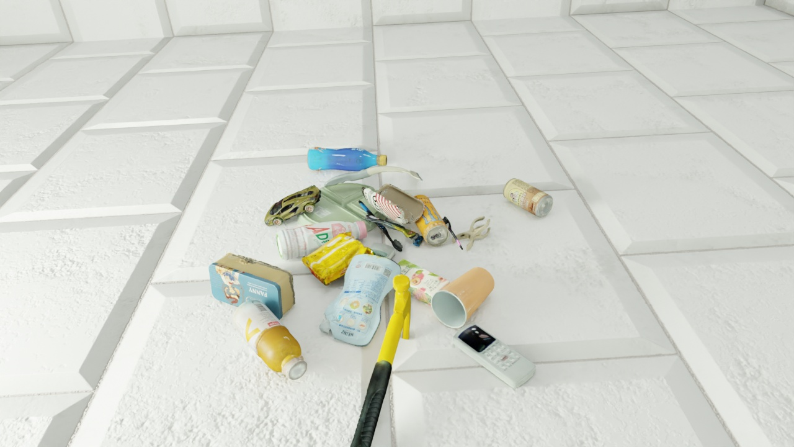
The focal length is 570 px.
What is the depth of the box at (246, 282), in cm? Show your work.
Edges: (208, 272), (294, 296)
Physical size: about 17.4 cm
Size in pixels = sqrt((294 - 208)^2 + (296 - 272)^2) = 89 px
Depth = focal length * physical size / size in pixels = 570 * 17.4 / 89 = 111.4 cm
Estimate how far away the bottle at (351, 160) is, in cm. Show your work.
Edges: (307, 159), (386, 160)
Physical size: about 22.0 cm
Size in pixels = sqrt((386 - 307)^2 + (160 - 159)^2) = 79 px
Depth = focal length * physical size / size in pixels = 570 * 22.0 / 79 = 158.7 cm
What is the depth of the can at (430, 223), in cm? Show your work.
Edges: (414, 196), (444, 242)
Physical size: about 12.7 cm
Size in pixels = sqrt((444 - 414)^2 + (242 - 196)^2) = 55 px
Depth = focal length * physical size / size in pixels = 570 * 12.7 / 55 = 131.6 cm
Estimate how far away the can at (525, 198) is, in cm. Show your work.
Edges: (504, 186), (551, 209)
Physical size: about 12.6 cm
Size in pixels = sqrt((551 - 504)^2 + (209 - 186)^2) = 52 px
Depth = focal length * physical size / size in pixels = 570 * 12.6 / 52 = 138.1 cm
